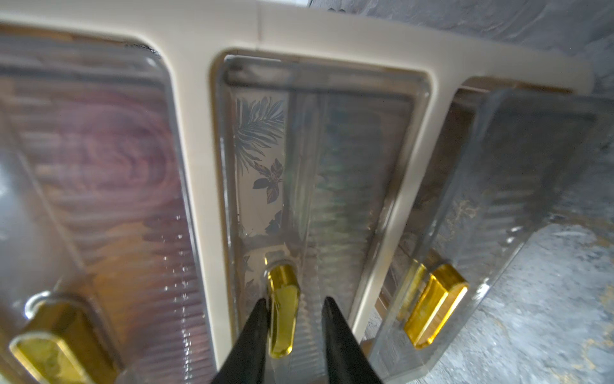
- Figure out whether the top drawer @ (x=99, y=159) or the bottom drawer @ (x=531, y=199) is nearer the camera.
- That would be the top drawer.
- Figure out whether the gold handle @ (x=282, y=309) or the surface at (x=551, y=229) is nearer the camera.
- That would be the gold handle @ (x=282, y=309).
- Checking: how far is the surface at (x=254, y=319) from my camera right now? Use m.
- Estimated at 0.079m.
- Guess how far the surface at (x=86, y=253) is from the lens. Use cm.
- Approximately 6.8cm.
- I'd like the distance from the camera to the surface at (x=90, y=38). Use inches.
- Depth: 1.8in.
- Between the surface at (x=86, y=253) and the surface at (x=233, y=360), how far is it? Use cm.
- Around 5.6cm.
